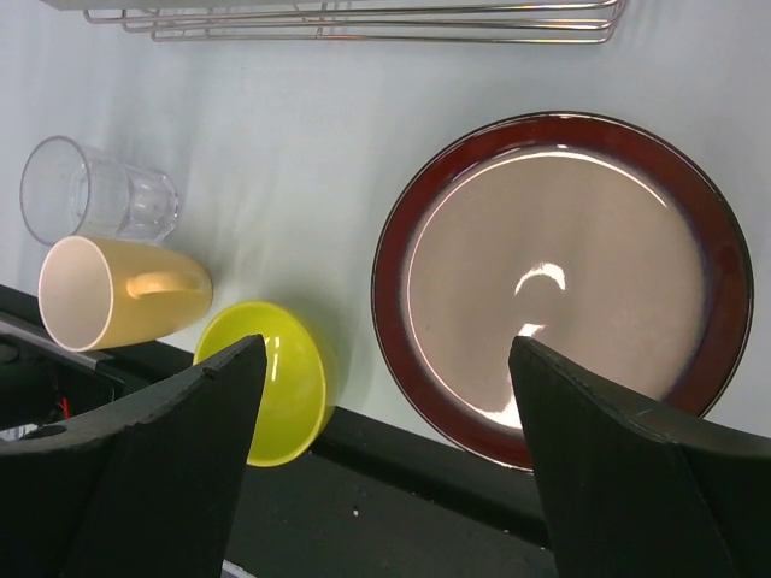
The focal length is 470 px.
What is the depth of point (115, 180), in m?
0.359
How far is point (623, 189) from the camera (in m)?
0.261
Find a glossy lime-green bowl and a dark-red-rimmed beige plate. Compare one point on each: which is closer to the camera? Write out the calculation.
Glossy lime-green bowl: pixel (295, 408), depth: about 33.4 cm
Dark-red-rimmed beige plate: pixel (566, 229), depth: about 28.0 cm
Compare the depths: 28.0 < 33.4
Closer to the camera: dark-red-rimmed beige plate
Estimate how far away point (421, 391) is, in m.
0.294
